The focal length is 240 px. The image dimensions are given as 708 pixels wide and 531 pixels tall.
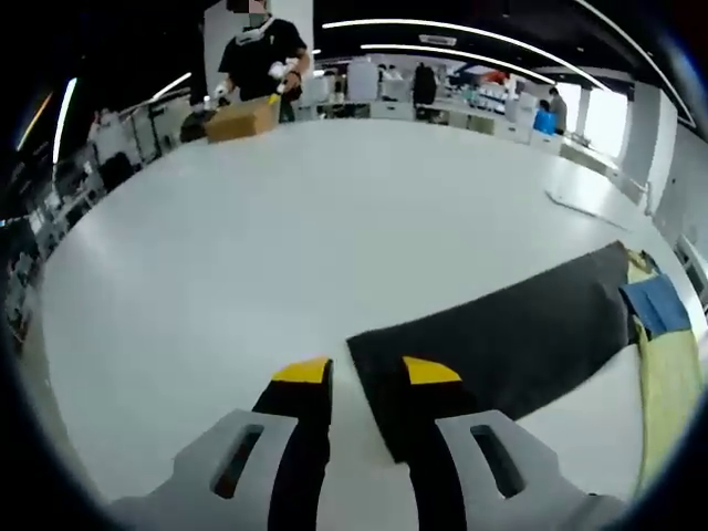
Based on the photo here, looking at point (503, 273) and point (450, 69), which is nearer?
point (503, 273)

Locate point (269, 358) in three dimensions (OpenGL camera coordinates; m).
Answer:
(-0.063, -0.066, -0.138)

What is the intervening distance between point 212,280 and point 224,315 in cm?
5.0

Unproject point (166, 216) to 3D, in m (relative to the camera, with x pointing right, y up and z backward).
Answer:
(-0.355, 0.079, -0.305)

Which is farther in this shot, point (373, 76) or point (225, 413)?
point (373, 76)

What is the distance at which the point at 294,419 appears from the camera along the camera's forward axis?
0.061 metres

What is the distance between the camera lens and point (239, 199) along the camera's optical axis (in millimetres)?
317

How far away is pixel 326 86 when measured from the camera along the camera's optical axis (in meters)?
1.753

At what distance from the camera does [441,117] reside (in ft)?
12.391

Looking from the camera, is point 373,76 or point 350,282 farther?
point 373,76

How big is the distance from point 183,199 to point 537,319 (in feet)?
1.842

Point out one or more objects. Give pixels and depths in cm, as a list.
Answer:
- dark template (498, 332): 14.7 cm
- cardboard box (240, 118): 64.6 cm

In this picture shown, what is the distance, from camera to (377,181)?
338 mm

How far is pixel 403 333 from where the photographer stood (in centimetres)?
15.2

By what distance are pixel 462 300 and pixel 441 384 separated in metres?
0.102

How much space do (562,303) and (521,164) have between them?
48.9 centimetres

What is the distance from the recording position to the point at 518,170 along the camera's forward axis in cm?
42.9

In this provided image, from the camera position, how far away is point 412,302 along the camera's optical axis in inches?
6.82
